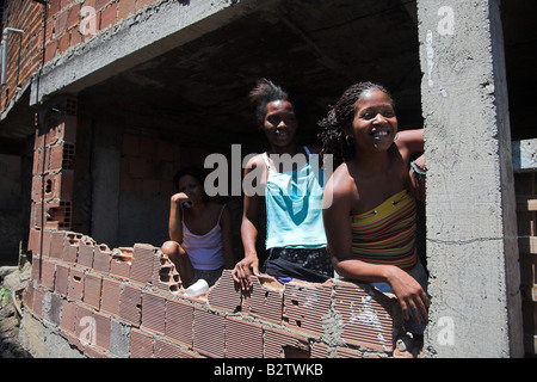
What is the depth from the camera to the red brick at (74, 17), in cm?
428.9
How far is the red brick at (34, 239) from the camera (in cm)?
473.6
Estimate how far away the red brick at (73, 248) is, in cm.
413.5
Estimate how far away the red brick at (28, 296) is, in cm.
489.1
